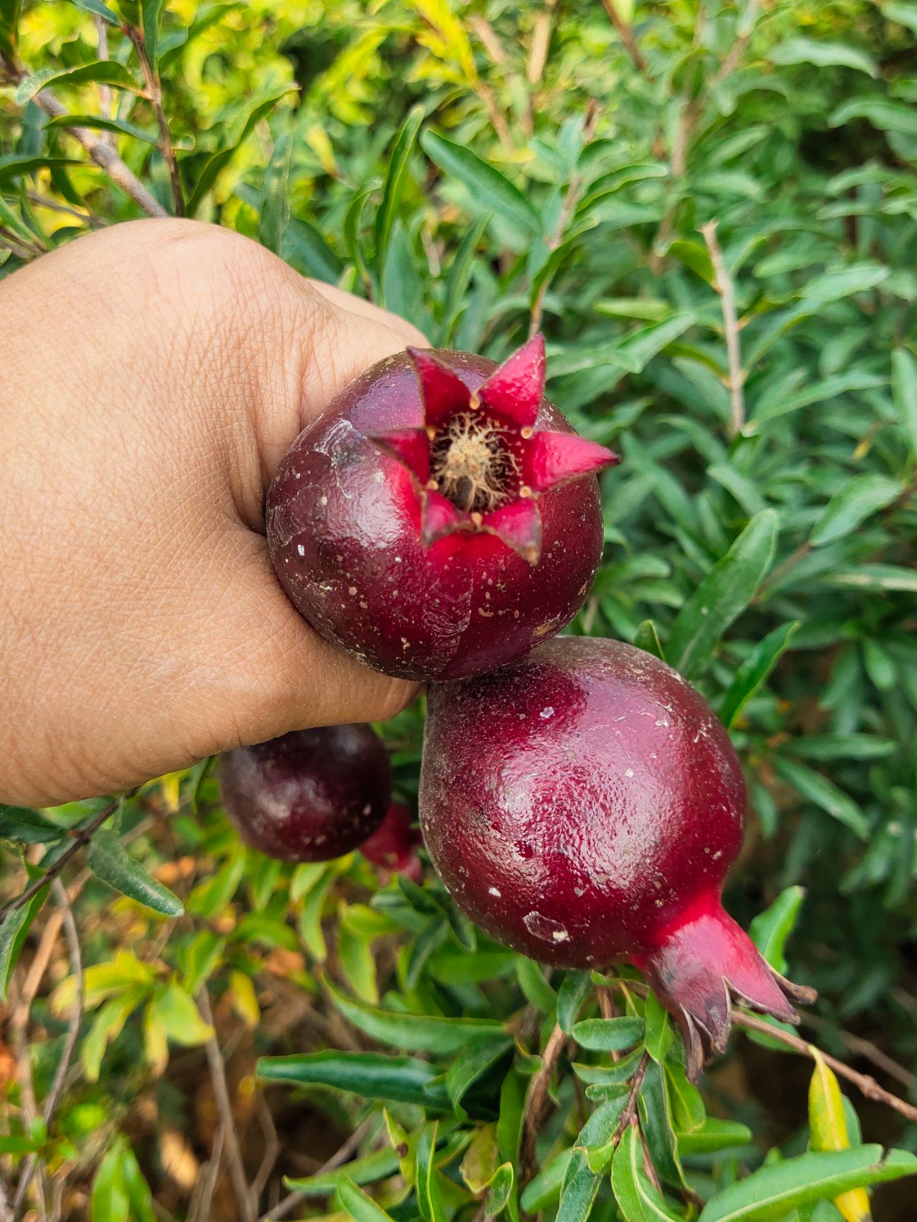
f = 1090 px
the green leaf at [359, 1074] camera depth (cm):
24
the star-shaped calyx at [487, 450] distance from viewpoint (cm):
18
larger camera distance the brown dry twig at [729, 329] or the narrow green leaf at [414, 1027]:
brown dry twig
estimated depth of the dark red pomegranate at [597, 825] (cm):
19
